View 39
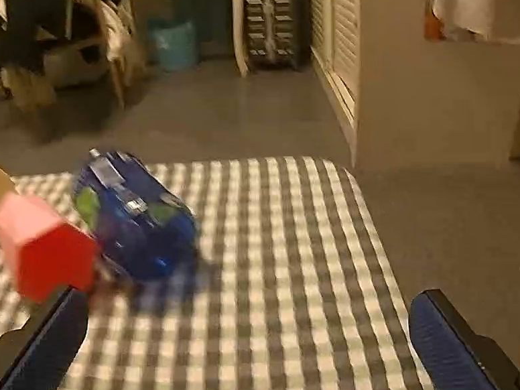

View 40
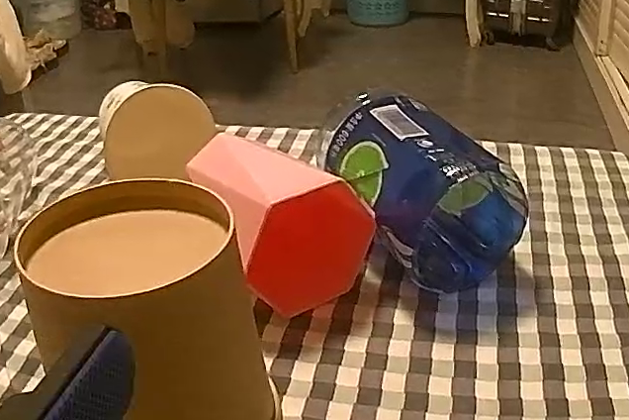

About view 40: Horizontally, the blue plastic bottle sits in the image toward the right.
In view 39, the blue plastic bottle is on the left.
